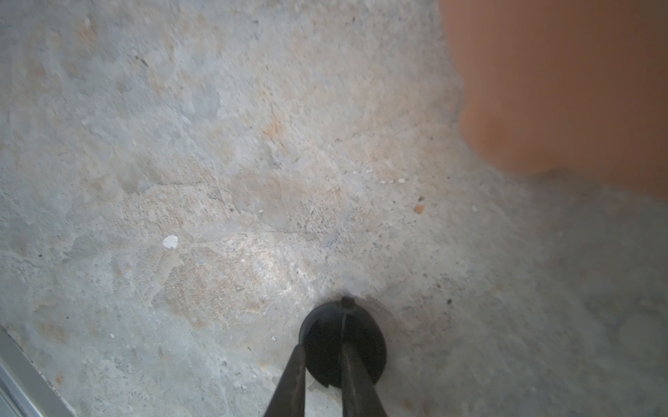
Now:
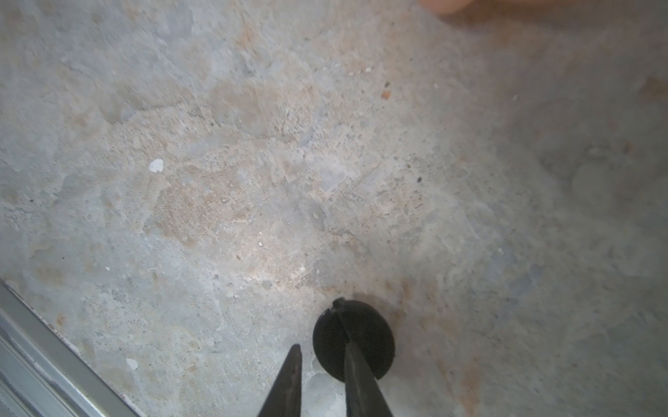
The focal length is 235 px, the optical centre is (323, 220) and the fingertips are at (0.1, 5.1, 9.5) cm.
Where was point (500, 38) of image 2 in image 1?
[548, 171]
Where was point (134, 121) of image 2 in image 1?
[151, 194]
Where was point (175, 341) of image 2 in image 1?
out of view
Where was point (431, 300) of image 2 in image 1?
out of view
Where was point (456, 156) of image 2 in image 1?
[491, 284]
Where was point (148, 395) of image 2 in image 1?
out of view
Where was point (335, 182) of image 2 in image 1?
[358, 289]
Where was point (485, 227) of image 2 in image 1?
[518, 362]
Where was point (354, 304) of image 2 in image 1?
out of view
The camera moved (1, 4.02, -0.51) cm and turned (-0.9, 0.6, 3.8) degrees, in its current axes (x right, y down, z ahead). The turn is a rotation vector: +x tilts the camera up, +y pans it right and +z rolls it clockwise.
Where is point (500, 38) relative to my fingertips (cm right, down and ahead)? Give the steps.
Match in image 1: (548, 171)
Lens distortion: small
Corrected for the turn = (548, 171) rotated by (0.9, -0.6, -3.8) degrees = (540, 153)
Parallax in y = 153 - 38 = 115 px
Pixels from centre = 153 - 220 = -67 px
Depth = (focal length · move down - pixels from centre · move ahead) / parallax = (235 · 4.02 - (-67) · (-0.51)) / 115 = (944.7 - 34.17) / 115 = 910.53 / 115 = 7.9 cm
Right of the camera ≈ 6.0 cm
Down from the camera ≈ -5.7 cm
Offset = (right, down, depth) - fingertips = (6.0, -5.7, 7.9) - (0.1, 5.1, 9.5) = (5.9, -10.8, -1.6) cm
Between the fingers? no
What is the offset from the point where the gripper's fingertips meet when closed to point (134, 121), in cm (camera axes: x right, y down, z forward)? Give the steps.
Match in image 1: (151, 194)
Lens distortion: small
Corrected for the turn = (151, 194) rotated by (0.9, -0.6, -3.8) degrees = (145, 202)
Parallax in y = 202 - 121 = 81 px
Pixels from centre = 202 - 220 = -18 px
Depth = (focal length · move down - pixels from centre · move ahead) / parallax = (235 · 4.02 - (-18) · (-0.51)) / 81 = (944.7 - 9.18) / 81 = 935.52 / 81 = 11.5 cm
Right of the camera ≈ -9.2 cm
Down from the camera ≈ -4.6 cm
Offset = (right, down, depth) - fingertips = (-9.2, -4.6, 11.5) - (0.1, 5.1, 9.5) = (-9.3, -9.7, 2.0) cm
Between the fingers? no
